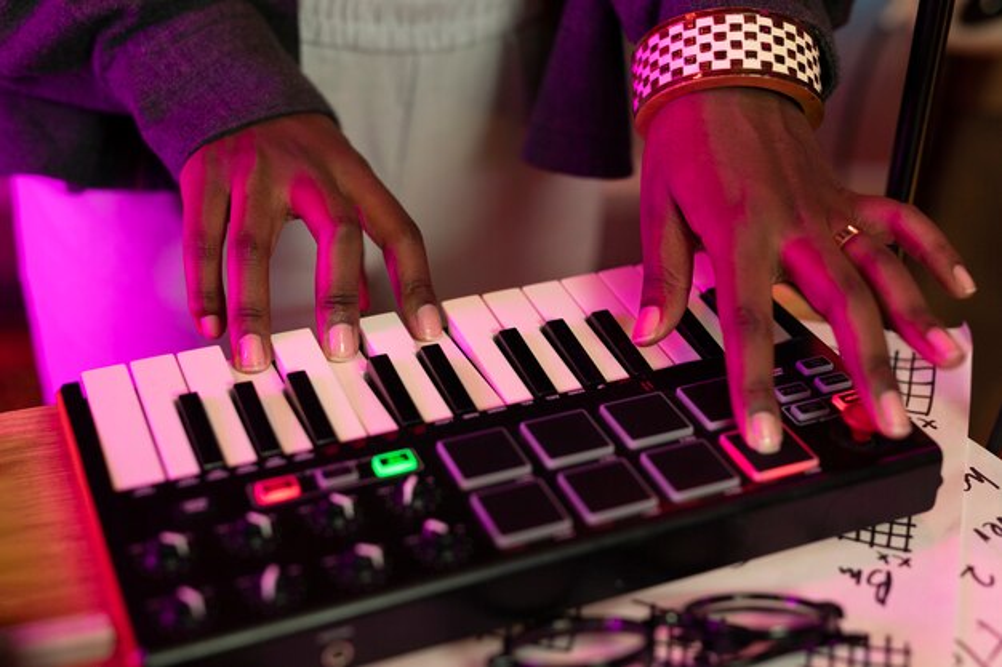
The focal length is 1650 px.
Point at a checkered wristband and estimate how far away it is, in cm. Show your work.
Pixel: (725, 59)
Edges: (633, 64), (820, 55)
Apparent size = √((820 - 633)² + (64 - 55)²) = 187 px
True size ≈ 8.3 cm
Distance from the camera = focal length · true size / apparent size = 1650 · 8.3 / 187 = 73.2 cm
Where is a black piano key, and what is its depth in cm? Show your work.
Pixel: (255, 419)
Edges: (239, 383), (271, 455)
Apparent size = √((271 - 239)² + (455 - 383)²) = 79 px
True size ≈ 3.0 cm
Distance from the camera = focal length · true size / apparent size = 1650 · 3.0 / 79 = 62.7 cm
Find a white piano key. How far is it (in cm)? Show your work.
Pixel: (165, 413)
Edges: (151, 357), (183, 477)
Apparent size = √((183 - 151)² + (477 - 357)²) = 124 px
True size ≈ 4.8 cm
Distance from the camera = focal length · true size / apparent size = 1650 · 4.8 / 124 = 63.9 cm
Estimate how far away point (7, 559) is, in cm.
60.9
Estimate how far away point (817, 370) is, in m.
0.660
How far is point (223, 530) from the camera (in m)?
0.580
